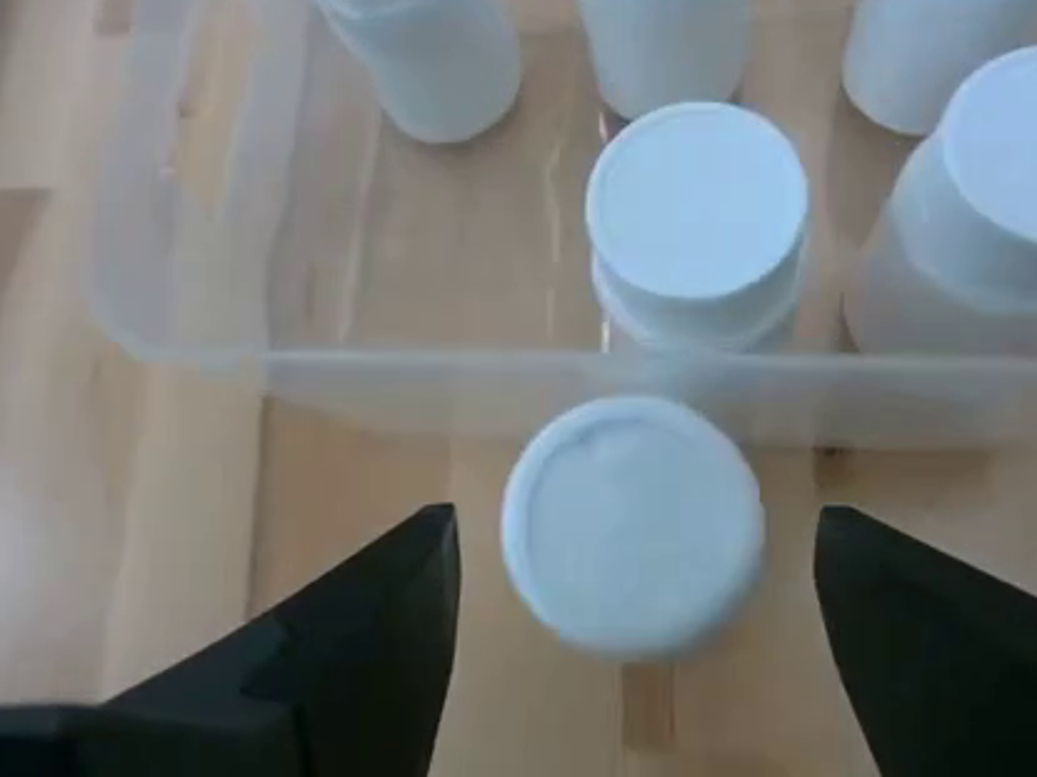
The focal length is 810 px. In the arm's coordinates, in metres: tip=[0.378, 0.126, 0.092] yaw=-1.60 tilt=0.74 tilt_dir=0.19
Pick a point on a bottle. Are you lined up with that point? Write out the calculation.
Bottle: pixel (406, 1)
Going straight down, the gripper lands at: (651, 556)
Gap right in the image ≈ -0.049 m
Gap up in the image ≈ 0.123 m
Image right, in the arm's axes = (cos(yaw), sin(yaw)) = (cos(-1.60), sin(-1.60)) = (-0.029, -1.000)
Image up, in the arm's axes = (-sin(yaw), cos(yaw)) = (1.000, -0.029)
Move = gap right × image right + gap up × image up = -0.049 × (-0.029, -1.000) + 0.123 × (1.000, -0.029) = (0.124, 0.045) m
New position = tip + move = (0.378, 0.126) + (0.124, 0.045) = (0.502, 0.171) m
Length of the move = √(0.124² + 0.045²) = 0.132 m
Lined up (within 0.02 m)? 0.132 ≥ 0.02, so no
